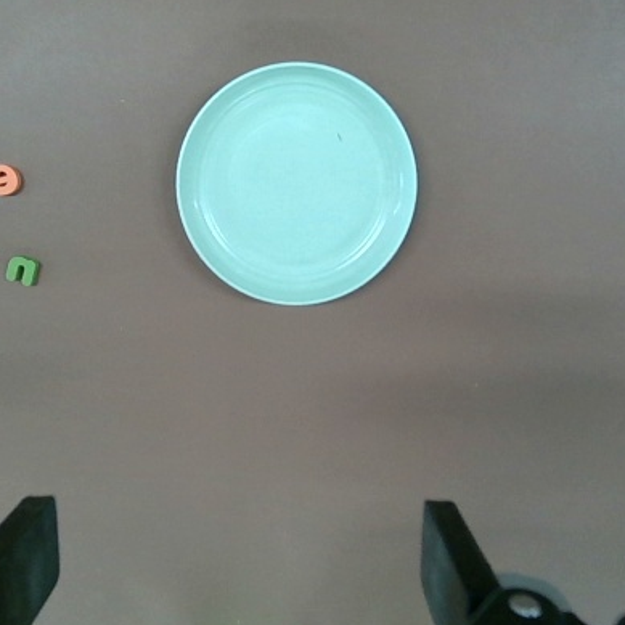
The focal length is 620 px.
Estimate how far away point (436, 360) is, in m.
0.571
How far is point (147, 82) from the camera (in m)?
0.518
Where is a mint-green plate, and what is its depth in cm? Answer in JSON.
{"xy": [294, 172], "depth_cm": 53.1}
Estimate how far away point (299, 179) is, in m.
0.532
